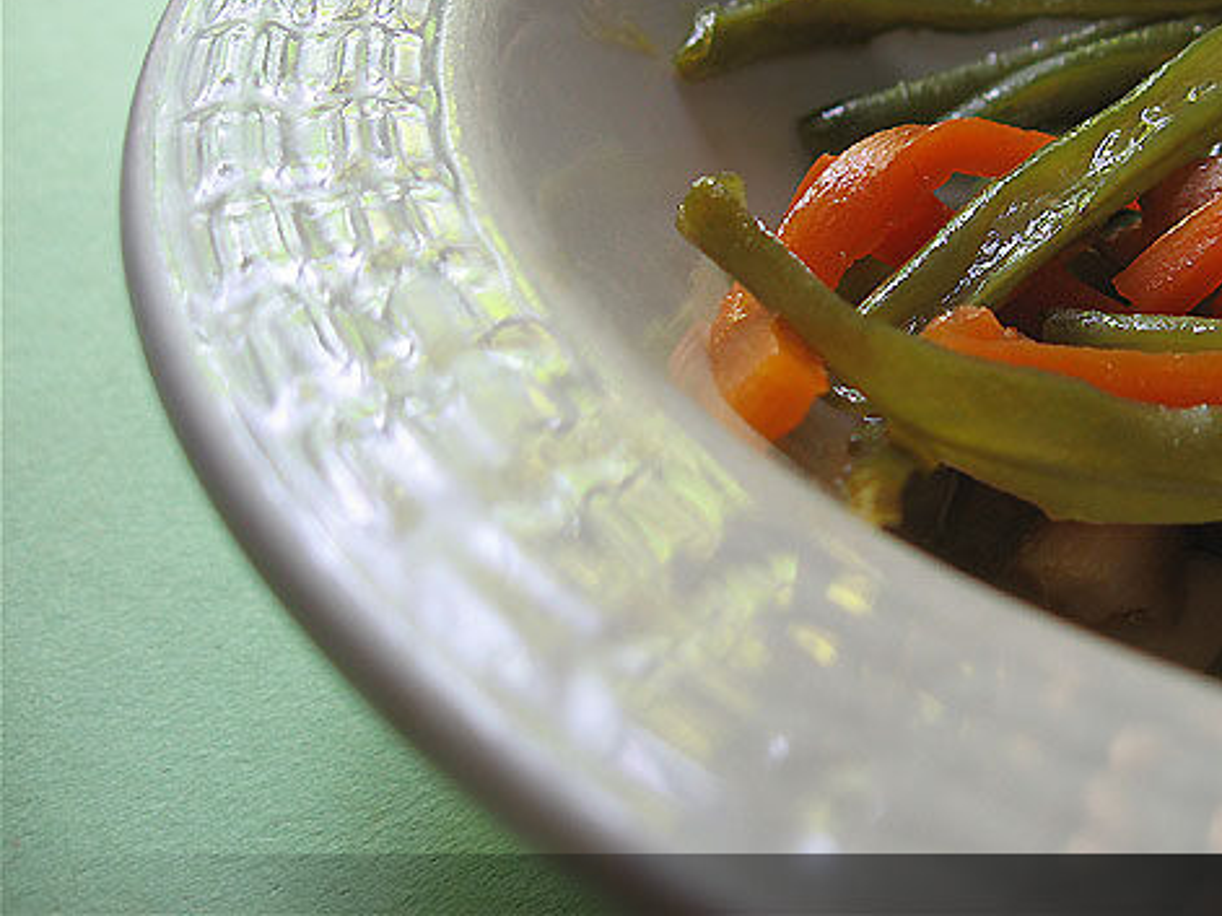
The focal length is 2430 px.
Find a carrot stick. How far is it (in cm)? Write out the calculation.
Pixel: (841, 237)
Edge pixels: (722, 395), (961, 120)
Size in the image = √((961 - 722)² + (395 - 120)²) = 364 px
True size ≈ 3.4 cm
Distance from the camera = focal length × true size / size in the image = 2430 × 3.4 / 364 = 22.7 cm
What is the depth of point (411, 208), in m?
0.202
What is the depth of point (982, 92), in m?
0.264
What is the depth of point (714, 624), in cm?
16.9
